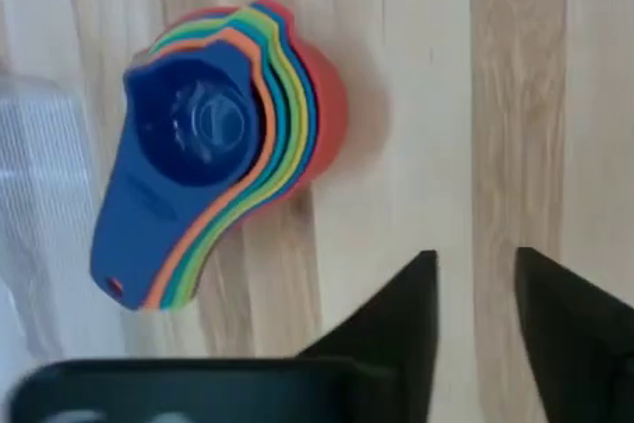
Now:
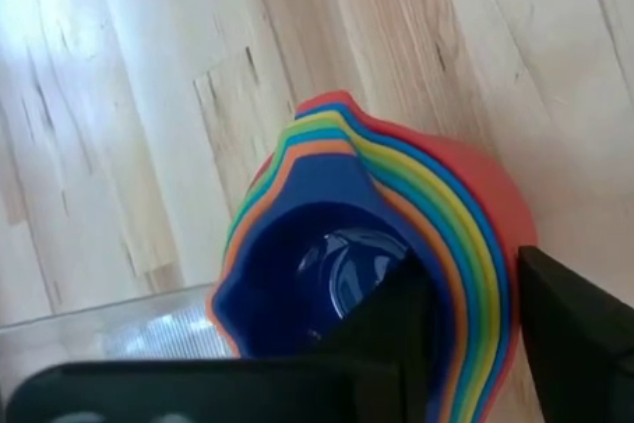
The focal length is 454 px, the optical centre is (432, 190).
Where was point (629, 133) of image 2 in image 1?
[370, 48]
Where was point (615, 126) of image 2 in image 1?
[365, 42]
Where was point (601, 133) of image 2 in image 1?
[357, 44]
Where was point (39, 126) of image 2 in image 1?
out of view
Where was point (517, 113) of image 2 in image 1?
[315, 18]
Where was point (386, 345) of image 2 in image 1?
on the gripper
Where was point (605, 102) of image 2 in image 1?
[363, 27]
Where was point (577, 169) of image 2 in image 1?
[340, 61]
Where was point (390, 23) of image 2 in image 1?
out of view
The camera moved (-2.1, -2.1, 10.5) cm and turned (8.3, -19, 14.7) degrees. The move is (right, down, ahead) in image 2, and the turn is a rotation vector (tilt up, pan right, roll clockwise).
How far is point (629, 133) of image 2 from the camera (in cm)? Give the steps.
In image 1: (370, 48)
Lens distortion: small
With the camera's turn undone = (370, 48) rotated by (-8.3, 19, -14.7) degrees = (495, 118)
Parallax in x = 495 − 629 = -134 px
Pixels from centre = 495 − 432 = 63 px
Depth = (focal length × move right − pixels from centre × move ahead) / parallax = (454 × (-2.1) − 63 × 10.5) / (-134) = (-953.4 − 661.5) / (-134) = -1614.9 / (-134) = 12.1 cm
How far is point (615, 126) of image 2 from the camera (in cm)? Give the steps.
In image 1: (365, 42)
Lens distortion: small
With the camera's turn undone = (365, 42) rotated by (-8.3, 19, -14.7) degrees = (489, 114)
Parallax in x = 489 − 615 = -126 px
Pixels from centre = 489 − 432 = 57 px
Depth = (focal length × move right − pixels from centre × move ahead) / parallax = (454 × (-2.1) − 57 × 10.5) / (-126) = (-953.4 − 598.5) / (-126) = -1551.9 / (-126) = 12.3 cm
